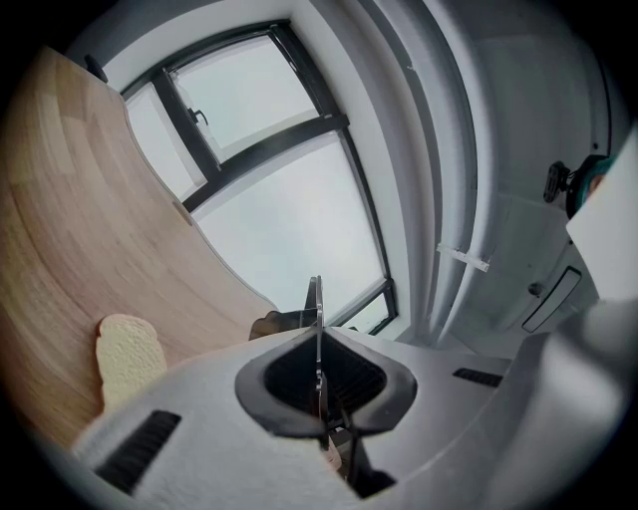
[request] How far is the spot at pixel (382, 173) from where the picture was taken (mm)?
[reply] 911
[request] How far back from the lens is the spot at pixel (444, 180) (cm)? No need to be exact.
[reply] 73
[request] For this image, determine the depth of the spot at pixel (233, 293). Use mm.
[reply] 508
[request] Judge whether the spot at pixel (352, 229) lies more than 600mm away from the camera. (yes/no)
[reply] yes
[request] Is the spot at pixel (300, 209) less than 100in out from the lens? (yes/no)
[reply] yes
